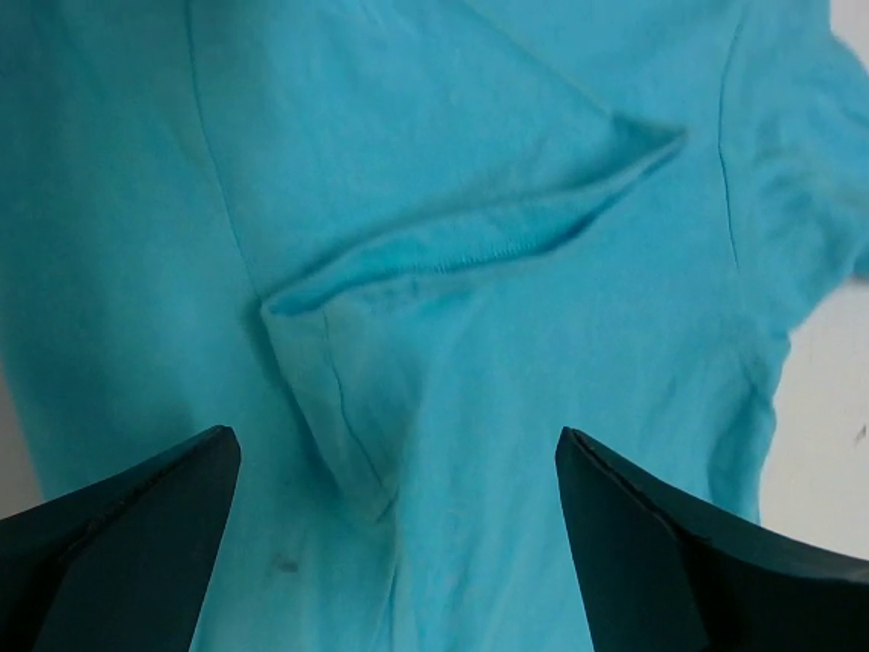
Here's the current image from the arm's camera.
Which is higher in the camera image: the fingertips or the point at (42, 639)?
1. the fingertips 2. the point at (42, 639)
1.
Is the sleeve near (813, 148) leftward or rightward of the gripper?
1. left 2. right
2.
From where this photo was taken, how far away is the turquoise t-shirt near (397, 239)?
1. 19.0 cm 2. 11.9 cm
1.
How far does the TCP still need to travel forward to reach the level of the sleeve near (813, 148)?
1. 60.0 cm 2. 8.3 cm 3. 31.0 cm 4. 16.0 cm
4.
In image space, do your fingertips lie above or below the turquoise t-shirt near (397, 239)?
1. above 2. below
2.
